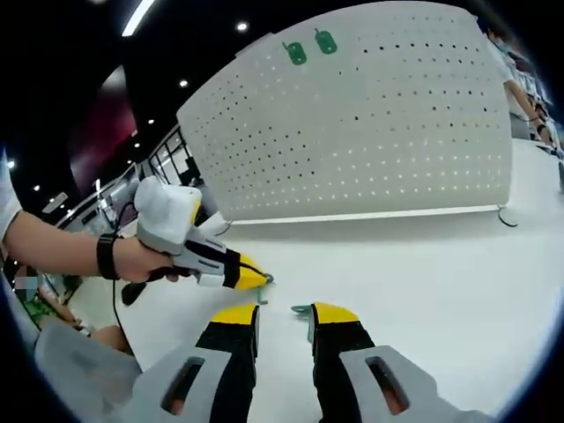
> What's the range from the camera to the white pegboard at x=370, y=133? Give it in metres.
0.243 metres
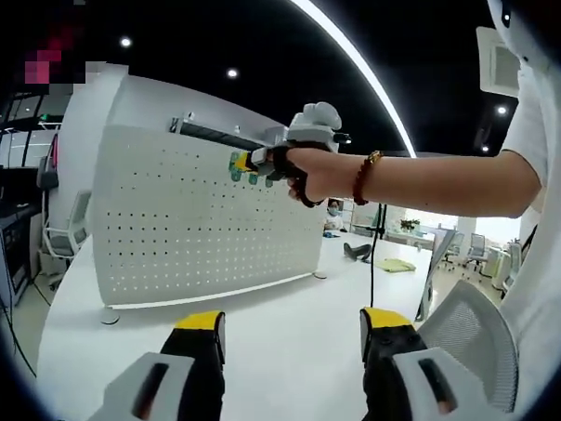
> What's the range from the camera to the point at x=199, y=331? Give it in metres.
0.080 metres
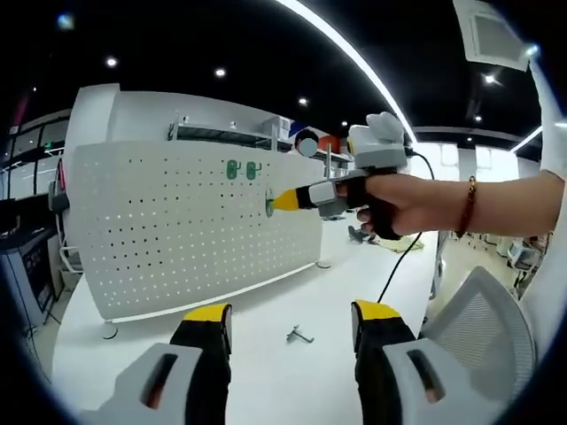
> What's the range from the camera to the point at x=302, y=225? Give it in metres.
0.597 metres
